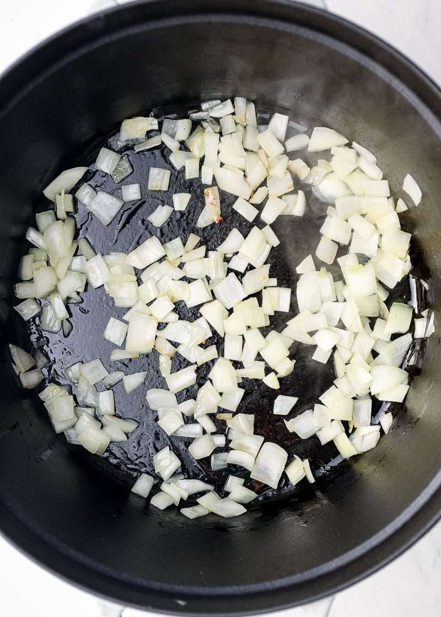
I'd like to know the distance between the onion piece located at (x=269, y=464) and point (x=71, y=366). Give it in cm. Approx. 10.7 centimeters
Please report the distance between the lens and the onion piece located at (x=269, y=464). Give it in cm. Approx. 31.0 centimeters
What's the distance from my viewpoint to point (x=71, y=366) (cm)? Approx. 31.3 centimeters
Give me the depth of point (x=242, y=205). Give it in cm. Approx. 31.5 centimeters
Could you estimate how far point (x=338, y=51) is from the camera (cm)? Approx. 28.1 centimeters
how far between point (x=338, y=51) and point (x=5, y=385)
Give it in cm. Approx. 21.5 centimeters
